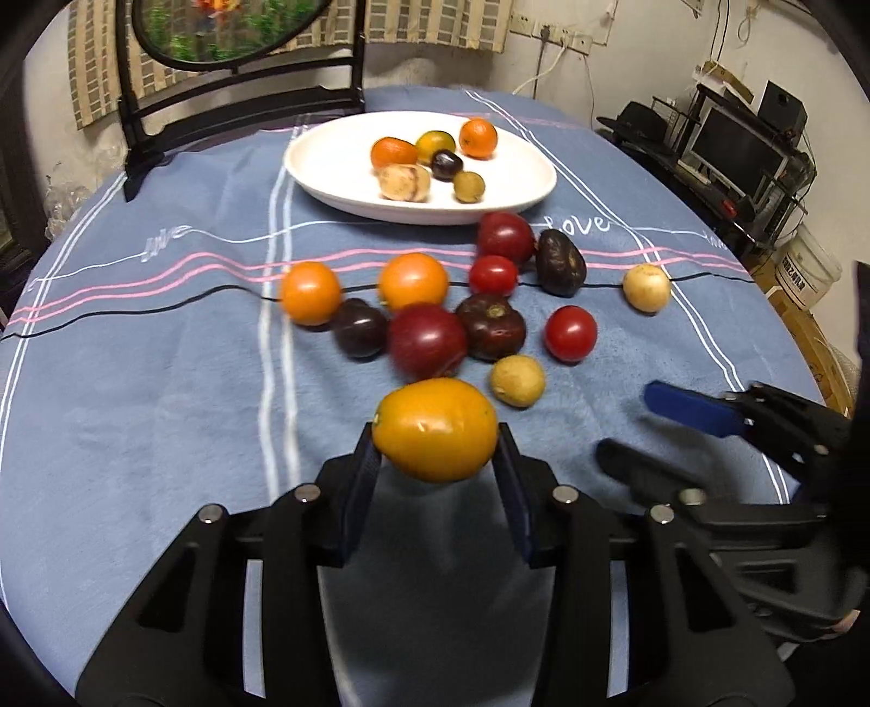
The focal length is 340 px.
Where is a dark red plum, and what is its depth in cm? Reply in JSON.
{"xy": [427, 342], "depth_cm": 14.7}
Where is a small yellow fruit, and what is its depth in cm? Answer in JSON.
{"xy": [517, 380], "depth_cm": 15.3}
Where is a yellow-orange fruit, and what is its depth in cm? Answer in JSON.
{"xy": [435, 429], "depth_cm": 9.9}
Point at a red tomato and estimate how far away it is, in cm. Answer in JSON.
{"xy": [571, 333], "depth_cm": 17.1}
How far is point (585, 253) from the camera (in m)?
0.249
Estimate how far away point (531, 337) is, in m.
0.194
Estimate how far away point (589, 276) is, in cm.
23.5
